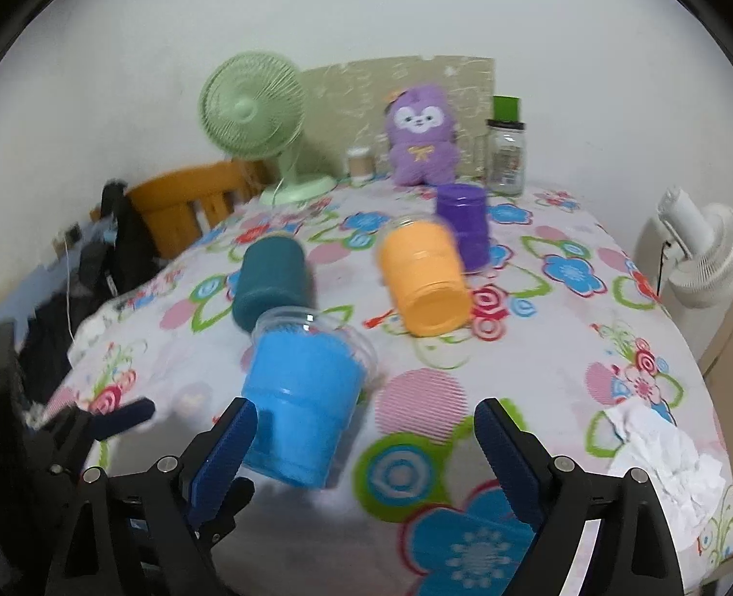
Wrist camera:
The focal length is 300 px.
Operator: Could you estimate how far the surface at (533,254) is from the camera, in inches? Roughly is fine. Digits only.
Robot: 12
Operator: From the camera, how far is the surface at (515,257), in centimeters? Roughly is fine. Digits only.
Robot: 31
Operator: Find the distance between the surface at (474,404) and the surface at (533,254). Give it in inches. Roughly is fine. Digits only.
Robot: 9
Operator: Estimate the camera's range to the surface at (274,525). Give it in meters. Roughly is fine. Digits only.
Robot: 0.12
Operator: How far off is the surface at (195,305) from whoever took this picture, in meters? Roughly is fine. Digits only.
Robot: 0.31
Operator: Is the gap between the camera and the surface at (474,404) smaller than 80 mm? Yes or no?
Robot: no
